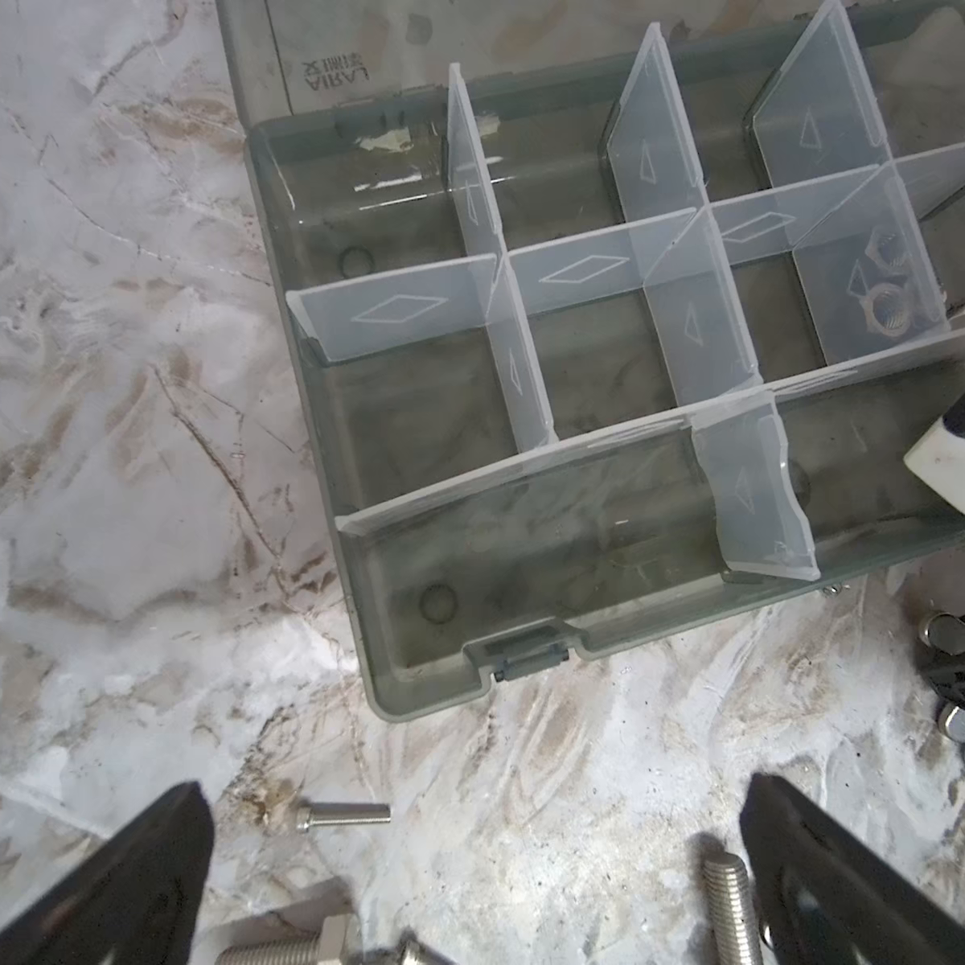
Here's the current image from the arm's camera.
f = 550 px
Q1. Is the threaded bolt at (730, 911) lost if only the right half of the frame is kept?
Options: yes | no
A1. no

Q2. If the small screw at (340, 813) were shoved straight toward the threaded bolt at (730, 911), which way would it slide in the camera's view, left or right?
Options: right | left
A2. right

